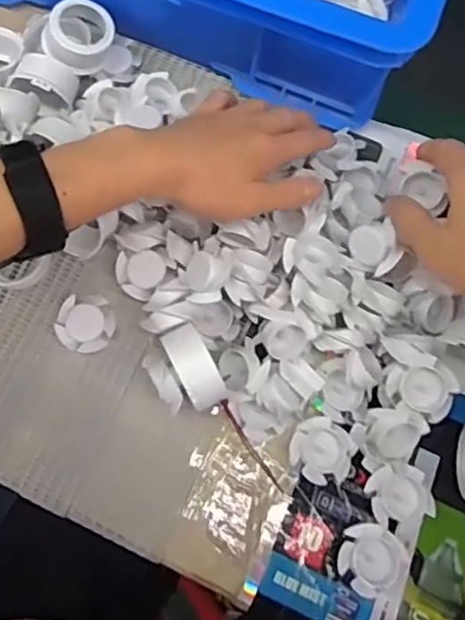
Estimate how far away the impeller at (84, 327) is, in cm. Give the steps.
Edges: (53, 324), (116, 324)
Actual span: about 4.4 cm
Span in the image = 116 - 53 = 63 px
Focal length: about 620 px
Distance = focal length * actual span / span in the image = 620 * 4.4 / 63 = 43.3 cm
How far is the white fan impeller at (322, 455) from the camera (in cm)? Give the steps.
Edges: (322, 416), (322, 485)
Actual span: about 4.5 cm
Span in the image = 485 - 416 = 69 px
Distance = focal length * actual span / span in the image = 620 * 4.5 / 69 = 40.4 cm
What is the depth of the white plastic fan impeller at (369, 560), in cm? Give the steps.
Edges: (371, 522), (371, 598)
Actual span: about 4.7 cm
Span in the image = 598 - 522 = 76 px
Distance = focal length * actual span / span in the image = 620 * 4.7 / 76 = 38.3 cm
